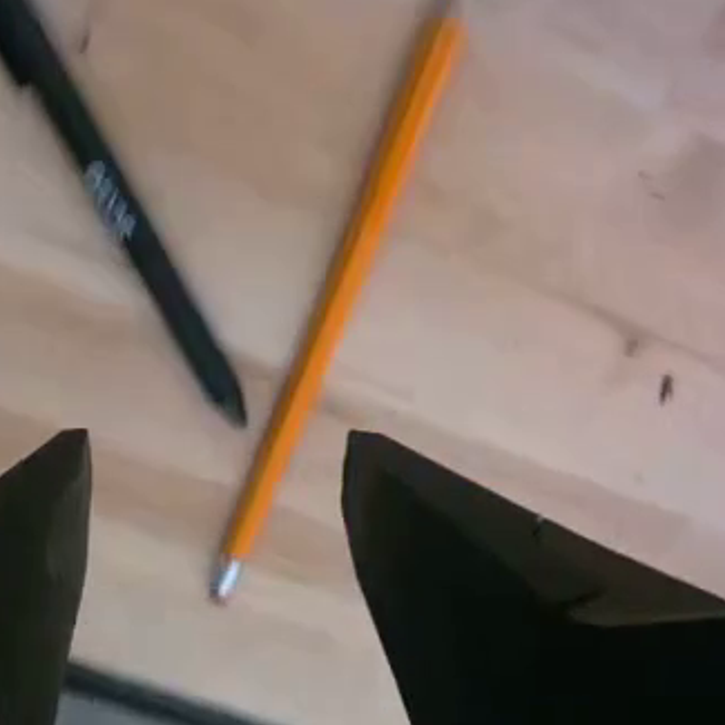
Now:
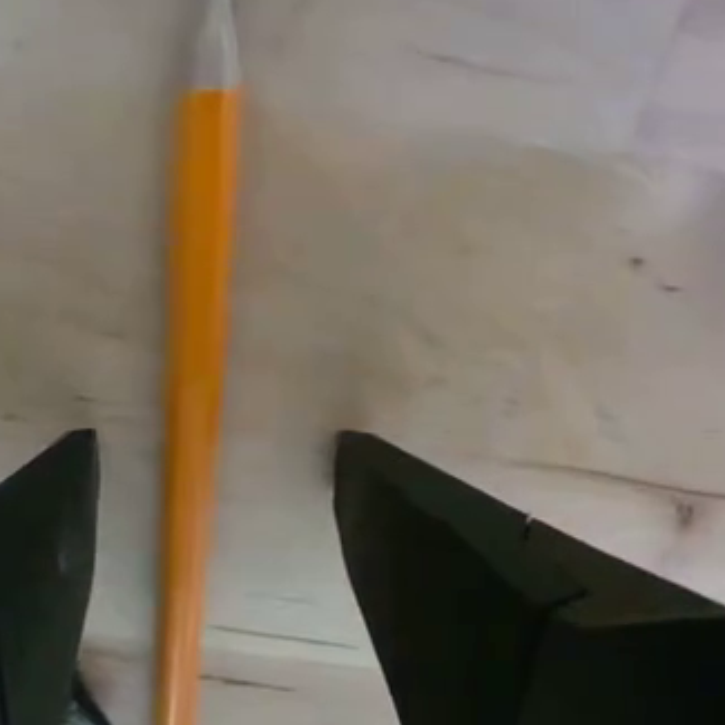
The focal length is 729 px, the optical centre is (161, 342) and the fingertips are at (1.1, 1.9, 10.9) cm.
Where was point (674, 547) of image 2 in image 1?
[618, 364]
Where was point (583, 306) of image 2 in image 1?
[607, 196]
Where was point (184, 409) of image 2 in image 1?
[368, 221]
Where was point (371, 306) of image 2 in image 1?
[488, 171]
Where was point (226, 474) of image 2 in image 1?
[379, 261]
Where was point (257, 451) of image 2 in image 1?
[408, 250]
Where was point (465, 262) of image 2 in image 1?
[550, 152]
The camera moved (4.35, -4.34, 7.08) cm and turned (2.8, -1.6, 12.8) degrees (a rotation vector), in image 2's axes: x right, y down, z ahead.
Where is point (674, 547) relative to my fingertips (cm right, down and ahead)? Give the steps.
Match in image 1: (618, 364)
Lens distortion: small
Without the rotation = (618, 364) rotated by (-2.8, 1.6, -12.8) degrees = (644, 294)
Shift in y = 294 - 547 = -253 px
Pixels from centre = 294 - 342 = -48 px
Depth = (focal length · move down - pixels from centre · move ahead) / shift = (729 · (-4.34) - (-48) · 7.08) / (-253) = (-3163.86 - (-339.84)) / (-253) = -2824.02 / (-253) = 11.2 cm
Right of the camera = (x - centre x) · depth / focal length = (674 - 161) · 11.2 / 729 = 7.9 cm
Down from the camera = (y - centre y) · depth / focal length = (547 - 342) · 11.2 / 729 = 3.1 cm
Offset = (right, down, depth) - fingertips = (7.9, 3.1, 11.2) - (1.1, 1.9, 10.9) = (6.8, 1.2, 0.3) cm
Between the fingers? no
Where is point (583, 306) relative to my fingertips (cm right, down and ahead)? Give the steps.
Match in image 1: (607, 196)
Lens distortion: small
Without the rotation = (607, 196) rotated by (-2.8, 1.6, -12.8) degrees = (590, 133)
Shift in y = 133 - 306 = -173 px
Pixels from centre = 133 - 342 = -209 px
Depth = (focal length · move down - pixels from centre · move ahead) / shift = (729 · (-4.34) - (-209) · 7.08) / (-173) = (-3163.86 - (-1479.72)) / (-173) = -1684.14 / (-173) = 9.7 cm
Right of the camera = (x - centre x) · depth / focal length = (583 - 161) · 9.7 / 729 = 5.6 cm
Down from the camera = (y - centre y) · depth / focal length = (306 - 342) · 9.7 / 729 = -0.5 cm
Offset = (right, down, depth) - fingertips = (5.6, -0.5, 9.7) - (1.1, 1.9, 10.9) = (4.5, -2.4, -1.2) cm
Between the fingers? no
